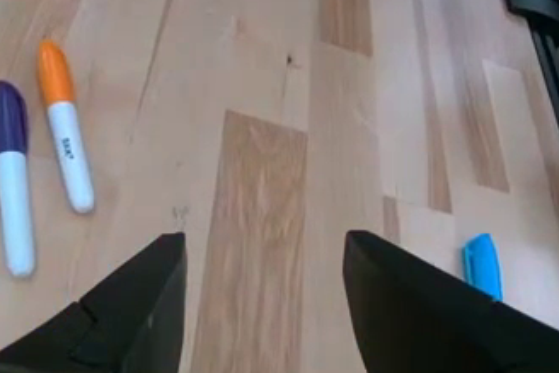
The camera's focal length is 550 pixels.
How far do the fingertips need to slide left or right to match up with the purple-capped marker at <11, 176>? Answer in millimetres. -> 95 left
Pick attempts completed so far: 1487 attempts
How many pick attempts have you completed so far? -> I have completed 1487 pick attempts so far.
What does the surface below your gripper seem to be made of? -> It seems to be made of wood.
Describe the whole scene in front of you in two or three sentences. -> Two white markers, one with a purple cap and one with an orange cap, lie on the left of a light wooden surface. A bright blue object is partly hidden behind my right gripper finger, and part of a black object shows in the top right corner. My two black gripper fingers are open at the bottom of the view, with nothing between them.
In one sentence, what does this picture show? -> It shows two black gripper fingers above a wooden surface, with two capped markers on the left and a bright blue object on the right.
